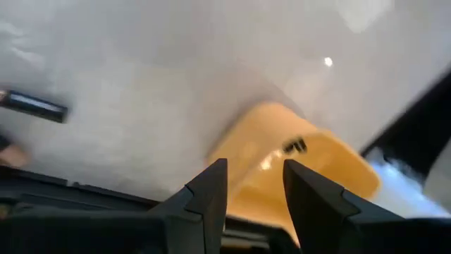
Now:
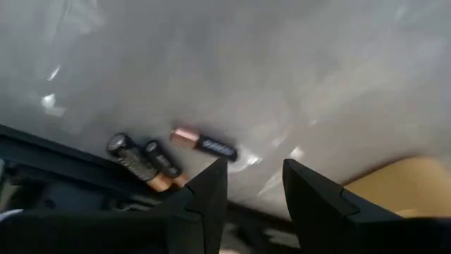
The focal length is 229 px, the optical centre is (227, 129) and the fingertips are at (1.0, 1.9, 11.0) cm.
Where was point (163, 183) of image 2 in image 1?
out of view
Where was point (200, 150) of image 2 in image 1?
[12, 108]
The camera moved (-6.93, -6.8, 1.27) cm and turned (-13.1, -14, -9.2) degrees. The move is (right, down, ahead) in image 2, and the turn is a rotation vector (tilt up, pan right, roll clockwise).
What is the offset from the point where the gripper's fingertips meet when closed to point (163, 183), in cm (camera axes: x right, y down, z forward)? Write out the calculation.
Match in image 1: out of view, so can't triangulate
Depth by eye ≈ 15.3 cm
Right of the camera = (x − centre x) × depth / focal length = (163 − 227) × 15.3 / 229 = -4.3 cm
Down from the camera = (y − centre y) × depth / focal length = (183 − 129) × 15.3 / 229 = 3.6 cm
From the fingertips = (right, down, depth) − fingertips = (-4.3, 3.6, 15.3) − (1.0, 1.9, 11.0) = (-5.3, 1.7, 4.3) cm
Between the fingers? no
